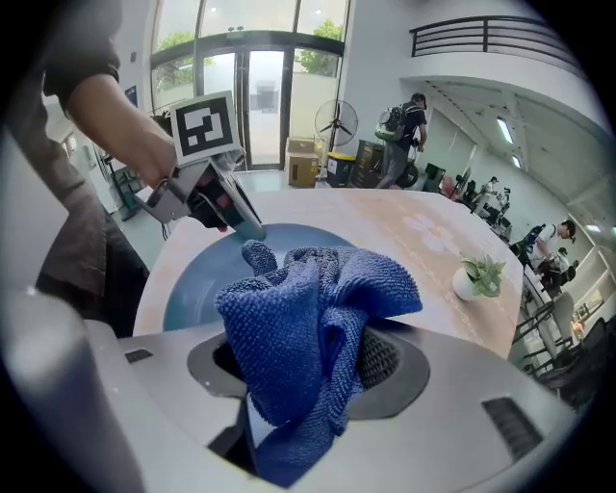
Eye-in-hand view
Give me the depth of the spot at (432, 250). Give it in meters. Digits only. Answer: 0.27
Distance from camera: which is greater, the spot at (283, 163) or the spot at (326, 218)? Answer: spot at (283, 163)
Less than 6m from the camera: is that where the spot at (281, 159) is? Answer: yes
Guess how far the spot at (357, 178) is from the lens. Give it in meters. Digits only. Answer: 2.52
